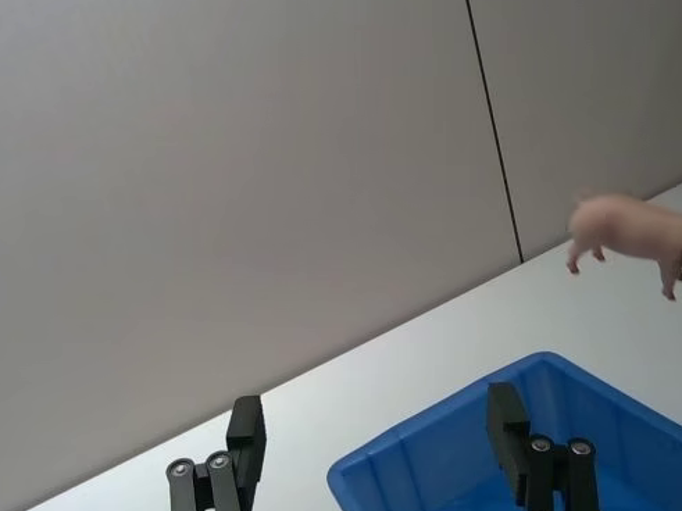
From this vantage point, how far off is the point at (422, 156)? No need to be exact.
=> 59 cm
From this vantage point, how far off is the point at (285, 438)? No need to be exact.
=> 50 cm
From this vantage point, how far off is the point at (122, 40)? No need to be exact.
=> 46 cm
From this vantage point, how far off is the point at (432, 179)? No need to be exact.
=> 60 cm
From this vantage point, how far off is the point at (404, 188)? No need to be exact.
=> 59 cm
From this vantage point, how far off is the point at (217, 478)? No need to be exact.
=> 16 cm
